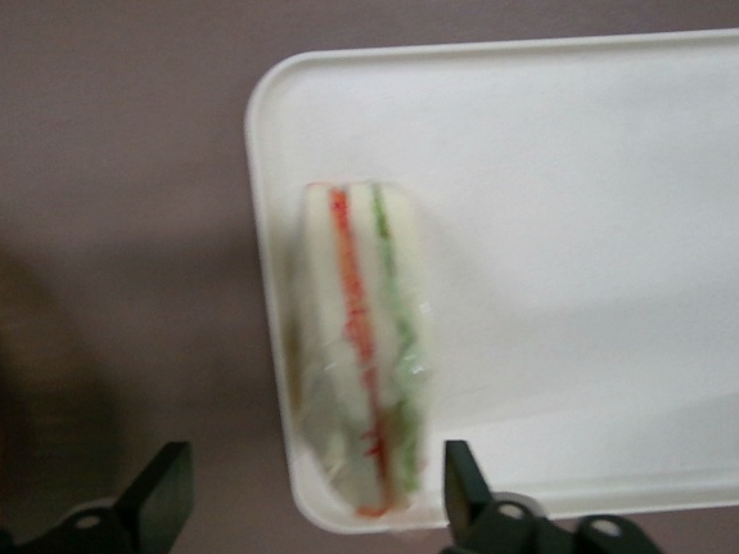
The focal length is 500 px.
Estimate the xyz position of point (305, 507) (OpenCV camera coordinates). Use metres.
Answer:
(-0.039, 0.139, 0.298)

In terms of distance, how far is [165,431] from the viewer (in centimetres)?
29.2

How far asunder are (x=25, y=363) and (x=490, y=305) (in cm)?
25.9

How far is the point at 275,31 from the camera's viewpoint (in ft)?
0.779

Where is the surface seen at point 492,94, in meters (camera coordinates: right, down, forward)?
(0.060, -0.089, 0.244)

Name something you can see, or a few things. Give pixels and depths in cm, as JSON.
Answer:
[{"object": "cream tray", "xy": [582, 230], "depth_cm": 26.2}, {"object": "sandwich", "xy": [357, 357], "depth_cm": 20.2}]

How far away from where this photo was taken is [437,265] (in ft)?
0.870

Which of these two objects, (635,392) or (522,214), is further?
(635,392)

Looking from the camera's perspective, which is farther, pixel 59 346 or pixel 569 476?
pixel 569 476

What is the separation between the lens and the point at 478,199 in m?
0.257

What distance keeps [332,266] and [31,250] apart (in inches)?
6.56

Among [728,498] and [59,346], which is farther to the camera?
[728,498]

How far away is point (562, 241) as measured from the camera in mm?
263

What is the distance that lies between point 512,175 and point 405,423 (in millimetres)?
136

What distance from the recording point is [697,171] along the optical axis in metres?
0.255

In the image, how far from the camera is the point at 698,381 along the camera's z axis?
28.6 cm

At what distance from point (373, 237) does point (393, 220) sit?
28 mm

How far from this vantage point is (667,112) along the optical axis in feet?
0.811
